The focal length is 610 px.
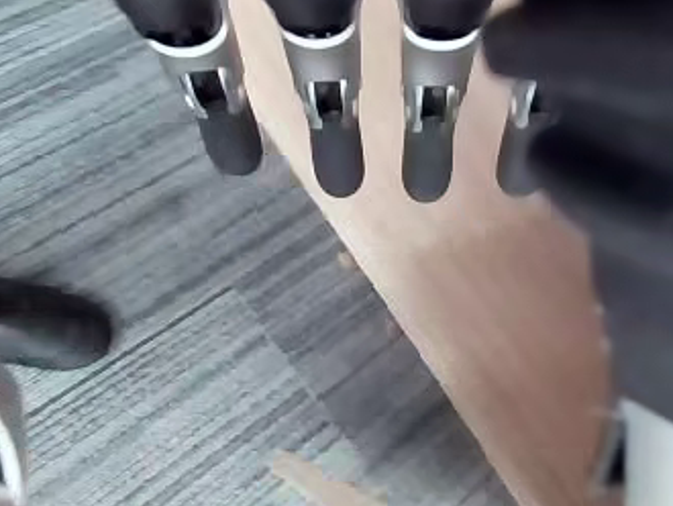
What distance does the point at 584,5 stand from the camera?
45mm

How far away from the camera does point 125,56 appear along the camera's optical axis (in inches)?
24.33

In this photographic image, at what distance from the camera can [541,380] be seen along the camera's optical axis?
0.615m

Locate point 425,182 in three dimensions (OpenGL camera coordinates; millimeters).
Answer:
(25, 19, -169)

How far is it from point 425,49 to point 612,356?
8.6cm

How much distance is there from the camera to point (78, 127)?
1.952ft

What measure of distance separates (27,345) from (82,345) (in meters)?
0.041

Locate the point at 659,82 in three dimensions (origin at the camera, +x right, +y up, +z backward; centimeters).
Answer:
(2.3, 1.2, -4.3)

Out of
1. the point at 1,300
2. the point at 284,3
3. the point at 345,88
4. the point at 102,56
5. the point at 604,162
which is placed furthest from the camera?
the point at 102,56

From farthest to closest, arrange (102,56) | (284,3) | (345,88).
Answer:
(102,56) > (345,88) > (284,3)

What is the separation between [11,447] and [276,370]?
0.377 m

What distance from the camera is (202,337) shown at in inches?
23.09

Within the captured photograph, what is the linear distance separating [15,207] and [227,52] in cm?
50.1

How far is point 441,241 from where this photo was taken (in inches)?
24.03

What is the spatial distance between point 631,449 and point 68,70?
63.1 cm

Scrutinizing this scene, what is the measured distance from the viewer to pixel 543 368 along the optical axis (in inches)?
24.28

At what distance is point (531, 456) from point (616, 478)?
59.4 centimetres

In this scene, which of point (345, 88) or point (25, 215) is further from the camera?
point (25, 215)

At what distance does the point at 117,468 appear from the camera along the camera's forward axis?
54.7cm

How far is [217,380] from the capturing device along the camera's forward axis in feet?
1.909

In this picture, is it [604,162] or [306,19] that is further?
[306,19]

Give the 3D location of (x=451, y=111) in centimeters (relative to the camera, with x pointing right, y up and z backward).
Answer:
(2.7, 3.3, -14.5)

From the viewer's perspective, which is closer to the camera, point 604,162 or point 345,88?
point 604,162
